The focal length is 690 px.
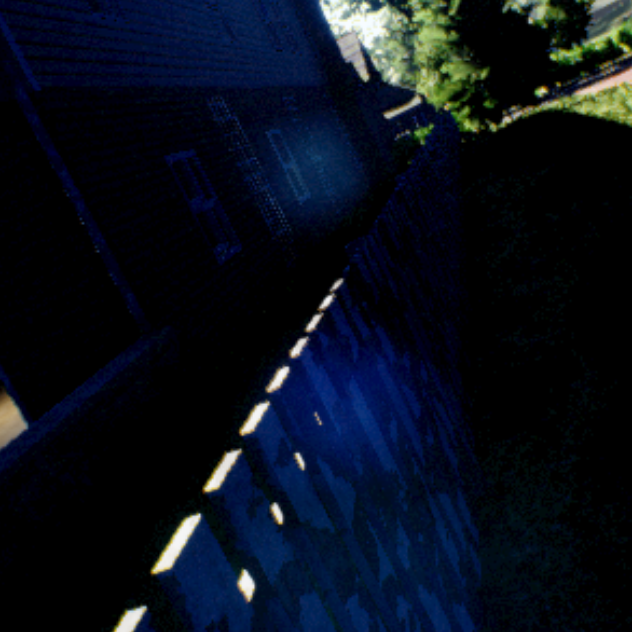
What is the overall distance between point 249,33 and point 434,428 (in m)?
14.2

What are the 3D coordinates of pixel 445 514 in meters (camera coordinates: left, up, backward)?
(-0.47, -0.71, -2.53)

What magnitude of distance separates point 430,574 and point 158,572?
1327 millimetres

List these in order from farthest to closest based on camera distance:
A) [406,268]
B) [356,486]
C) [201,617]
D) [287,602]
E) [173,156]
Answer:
[173,156] > [406,268] > [356,486] > [287,602] > [201,617]

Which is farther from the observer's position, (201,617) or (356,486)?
(356,486)

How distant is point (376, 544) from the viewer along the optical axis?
177 centimetres

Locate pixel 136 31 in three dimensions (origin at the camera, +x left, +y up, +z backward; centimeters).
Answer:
(252, 404, -955)

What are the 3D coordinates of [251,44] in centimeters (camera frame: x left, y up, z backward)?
(143, 606, -1499)

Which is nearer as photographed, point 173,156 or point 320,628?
point 320,628

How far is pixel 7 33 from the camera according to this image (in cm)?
664

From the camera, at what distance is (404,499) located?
212cm

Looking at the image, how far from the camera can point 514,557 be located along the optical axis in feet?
9.45

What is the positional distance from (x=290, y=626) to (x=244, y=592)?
0.52 ft

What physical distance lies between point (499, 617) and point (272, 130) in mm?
12440

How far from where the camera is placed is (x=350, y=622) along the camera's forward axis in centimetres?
148

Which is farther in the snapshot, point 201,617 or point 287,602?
point 287,602

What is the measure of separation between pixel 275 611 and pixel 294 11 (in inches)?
877

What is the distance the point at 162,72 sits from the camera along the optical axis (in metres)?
9.86

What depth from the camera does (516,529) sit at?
3035 mm

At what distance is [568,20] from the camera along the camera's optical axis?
43.4 metres

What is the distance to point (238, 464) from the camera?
128 centimetres

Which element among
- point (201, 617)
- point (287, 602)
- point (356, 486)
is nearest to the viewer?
point (201, 617)

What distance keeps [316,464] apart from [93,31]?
27.0ft
